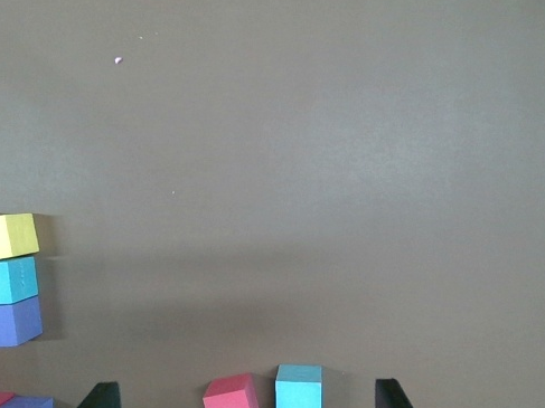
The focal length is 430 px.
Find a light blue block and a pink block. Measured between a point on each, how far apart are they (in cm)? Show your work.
Light blue block: pixel (299, 382), depth ~ 57.7 cm
Pink block: pixel (228, 399), depth ~ 58.2 cm
Difference across the image ~ 9.8 cm
Depth difference = 58.2 - 57.7 = 0.5 cm
Total distance = sqrt(difference across the image**2 + depth difference**2) = sqrt(9.8**2 + 0.5**2) = 9.8 cm
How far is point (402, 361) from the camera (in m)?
0.61
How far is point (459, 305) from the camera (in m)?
0.60
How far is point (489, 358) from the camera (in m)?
0.60
